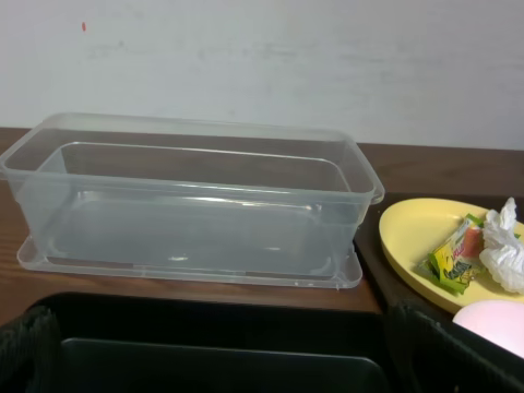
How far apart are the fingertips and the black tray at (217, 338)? 7.3 inches
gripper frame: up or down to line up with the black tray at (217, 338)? down
